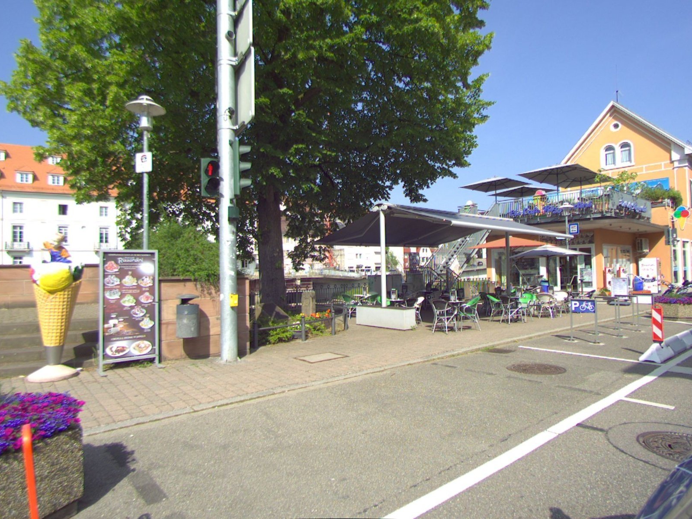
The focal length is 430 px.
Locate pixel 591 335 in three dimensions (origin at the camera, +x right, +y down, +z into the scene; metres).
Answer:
(5.49, 1.64, 9.67)

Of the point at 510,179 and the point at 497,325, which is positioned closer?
the point at 497,325

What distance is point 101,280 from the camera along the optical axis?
614 centimetres

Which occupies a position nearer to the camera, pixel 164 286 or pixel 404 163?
pixel 164 286

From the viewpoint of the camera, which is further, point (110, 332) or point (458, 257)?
point (458, 257)

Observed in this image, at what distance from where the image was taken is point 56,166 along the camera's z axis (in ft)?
28.7

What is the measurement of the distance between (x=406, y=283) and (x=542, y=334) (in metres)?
6.77

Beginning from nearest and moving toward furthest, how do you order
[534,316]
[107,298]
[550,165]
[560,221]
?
[107,298]
[534,316]
[560,221]
[550,165]

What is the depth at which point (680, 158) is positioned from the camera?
2655cm

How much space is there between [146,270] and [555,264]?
68.4 feet

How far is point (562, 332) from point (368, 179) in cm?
778

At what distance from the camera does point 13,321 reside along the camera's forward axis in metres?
7.12

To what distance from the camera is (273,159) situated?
11.1 m

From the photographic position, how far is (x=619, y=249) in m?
21.5

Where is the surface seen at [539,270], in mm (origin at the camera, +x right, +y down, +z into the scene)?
(10146, 579, 22584)

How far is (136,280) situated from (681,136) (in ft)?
104

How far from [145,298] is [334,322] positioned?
19.7 feet

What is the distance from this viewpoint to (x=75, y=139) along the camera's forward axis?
755 cm

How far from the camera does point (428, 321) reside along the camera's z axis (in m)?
13.3

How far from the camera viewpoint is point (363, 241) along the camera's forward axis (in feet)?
52.2

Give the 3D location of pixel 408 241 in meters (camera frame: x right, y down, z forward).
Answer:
(2.46, -0.69, 16.99)

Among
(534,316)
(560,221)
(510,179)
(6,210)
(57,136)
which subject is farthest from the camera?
(6,210)

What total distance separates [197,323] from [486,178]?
2117cm
